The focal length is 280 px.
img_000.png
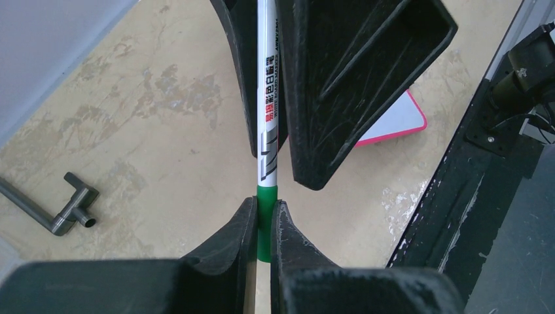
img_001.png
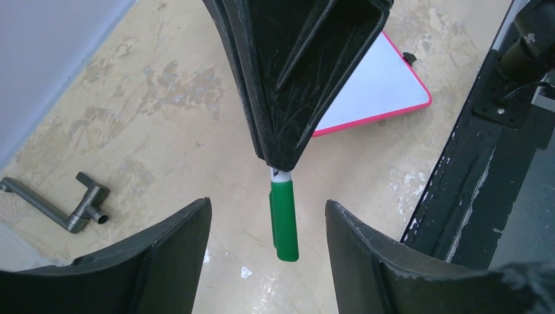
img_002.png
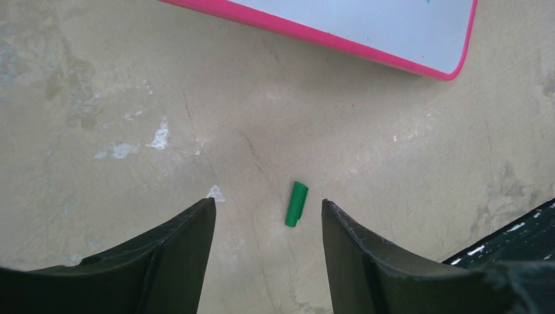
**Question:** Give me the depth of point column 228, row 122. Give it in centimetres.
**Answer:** 24.8cm

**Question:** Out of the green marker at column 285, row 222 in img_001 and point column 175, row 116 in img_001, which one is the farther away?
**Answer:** point column 175, row 116 in img_001

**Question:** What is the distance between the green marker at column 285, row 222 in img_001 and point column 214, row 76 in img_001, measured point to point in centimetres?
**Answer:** 46.6cm

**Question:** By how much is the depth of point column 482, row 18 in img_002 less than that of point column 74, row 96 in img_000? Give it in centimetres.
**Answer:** 30.8cm

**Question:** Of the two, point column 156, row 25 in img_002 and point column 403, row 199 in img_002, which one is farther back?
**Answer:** point column 403, row 199 in img_002

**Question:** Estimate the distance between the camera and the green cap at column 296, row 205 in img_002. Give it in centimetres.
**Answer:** 25.7cm

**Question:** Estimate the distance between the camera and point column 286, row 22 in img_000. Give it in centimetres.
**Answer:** 9.5cm

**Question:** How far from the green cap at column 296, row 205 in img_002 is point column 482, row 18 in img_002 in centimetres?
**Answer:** 23.6cm

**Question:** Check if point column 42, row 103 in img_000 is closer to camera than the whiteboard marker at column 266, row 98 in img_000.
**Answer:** no

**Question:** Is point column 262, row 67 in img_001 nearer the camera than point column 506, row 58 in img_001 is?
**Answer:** yes

